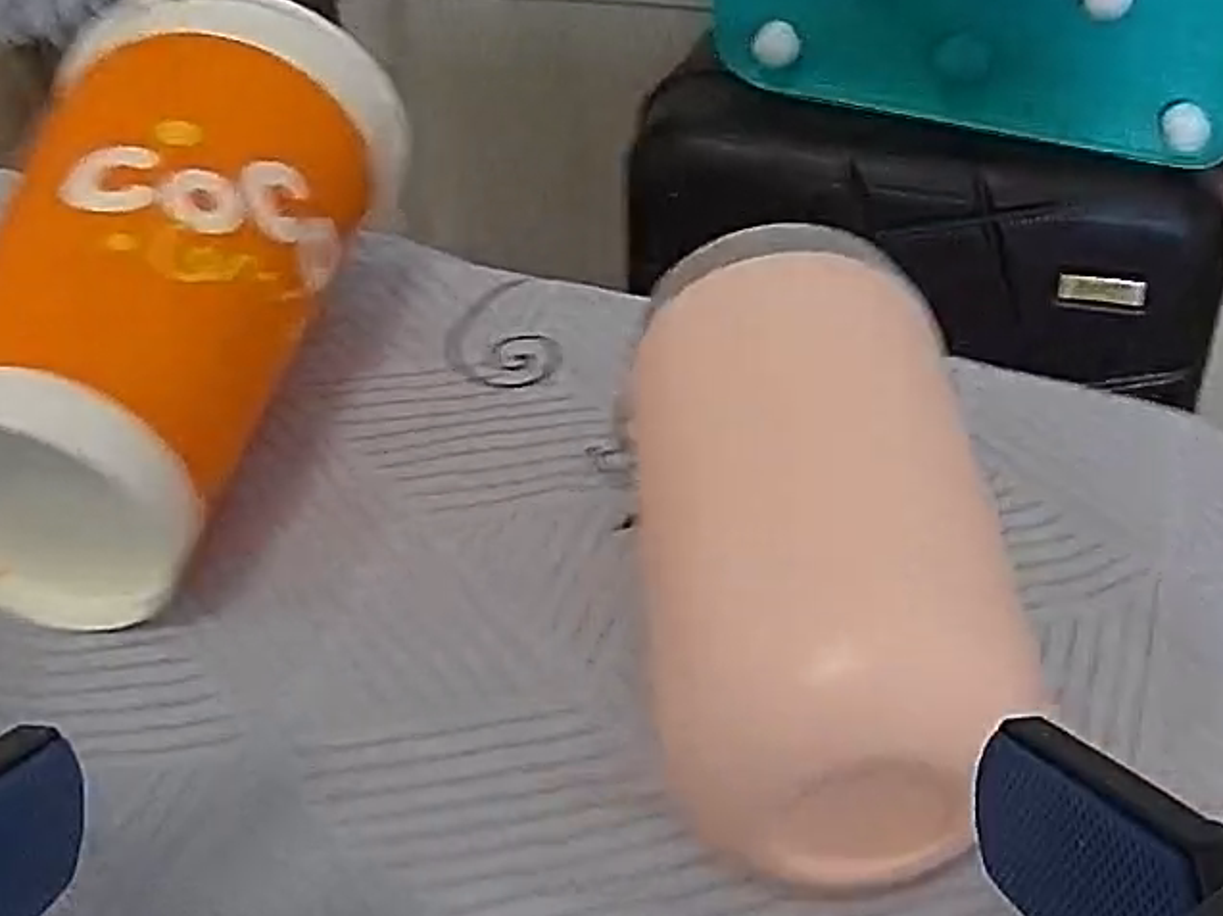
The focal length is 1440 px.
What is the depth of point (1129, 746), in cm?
23.5
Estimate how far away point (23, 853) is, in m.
0.11
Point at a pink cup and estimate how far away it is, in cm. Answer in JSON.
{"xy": [843, 650], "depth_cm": 19.3}
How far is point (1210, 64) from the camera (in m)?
0.65
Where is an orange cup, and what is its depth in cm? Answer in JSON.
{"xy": [214, 154], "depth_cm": 28.6}
